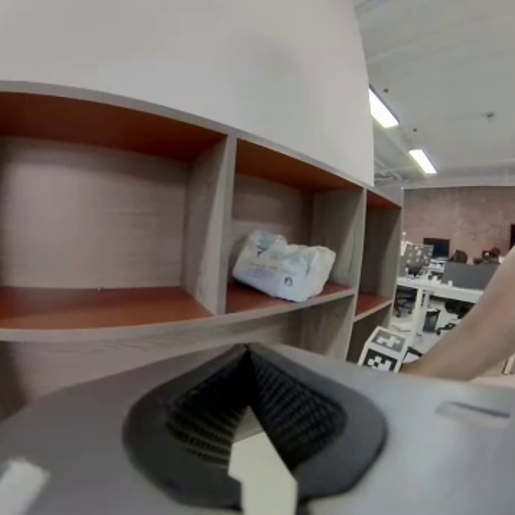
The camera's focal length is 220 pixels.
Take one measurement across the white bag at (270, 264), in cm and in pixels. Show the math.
Actual size ≈ 15.0 cm
Opposite edges: (238, 256), (326, 279)
Size in the image = √((326 − 238)² + (279 − 256)²) = 91 px
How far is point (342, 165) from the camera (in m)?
0.554
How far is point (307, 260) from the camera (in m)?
0.307
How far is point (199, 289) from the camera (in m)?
0.271
